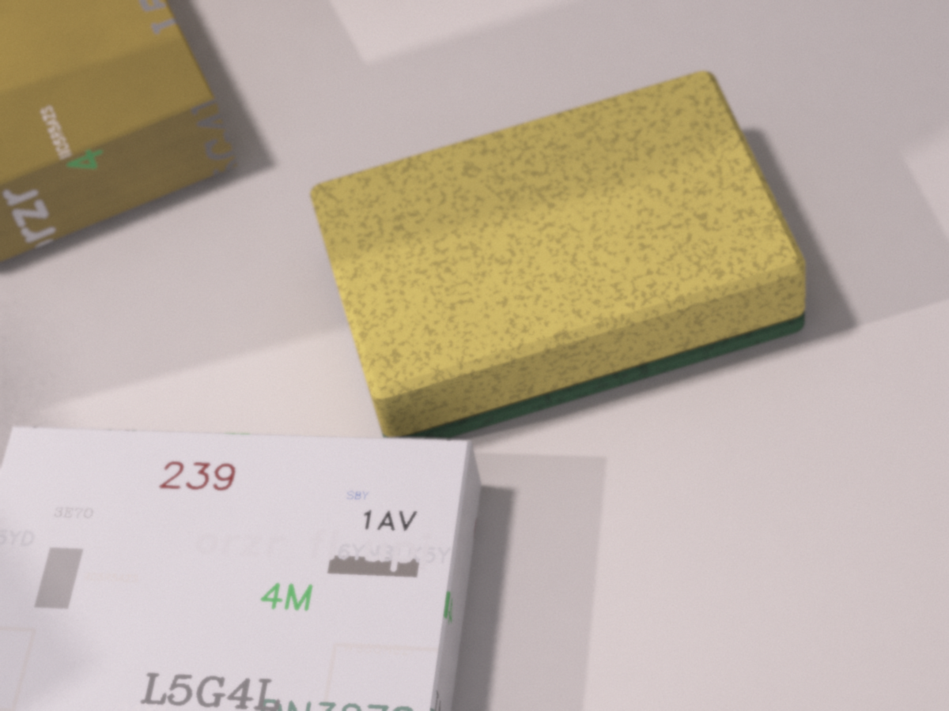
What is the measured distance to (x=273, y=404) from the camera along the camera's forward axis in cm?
52.3

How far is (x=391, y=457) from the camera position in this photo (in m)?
0.48

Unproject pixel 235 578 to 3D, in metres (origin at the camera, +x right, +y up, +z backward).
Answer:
(-0.055, -0.051, -0.470)

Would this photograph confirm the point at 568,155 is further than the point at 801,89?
No

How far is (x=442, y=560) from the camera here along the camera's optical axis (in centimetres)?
46.6

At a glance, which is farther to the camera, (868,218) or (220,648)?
(868,218)

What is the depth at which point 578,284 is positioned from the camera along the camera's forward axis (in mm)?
498

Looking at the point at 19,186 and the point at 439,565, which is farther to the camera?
the point at 19,186

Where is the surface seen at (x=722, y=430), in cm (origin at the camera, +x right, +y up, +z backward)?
(6.0, -1.8, -50.2)

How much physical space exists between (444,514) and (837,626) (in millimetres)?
93

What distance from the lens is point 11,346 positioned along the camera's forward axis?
1.785ft

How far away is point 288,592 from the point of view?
0.47m

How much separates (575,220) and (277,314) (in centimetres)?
8.5

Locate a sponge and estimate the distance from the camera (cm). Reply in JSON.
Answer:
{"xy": [559, 259], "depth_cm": 50.4}

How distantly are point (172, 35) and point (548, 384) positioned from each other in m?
0.15

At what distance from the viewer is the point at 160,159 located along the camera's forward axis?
55.3 cm

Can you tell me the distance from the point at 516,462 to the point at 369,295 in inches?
2.14

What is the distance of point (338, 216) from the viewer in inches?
20.48
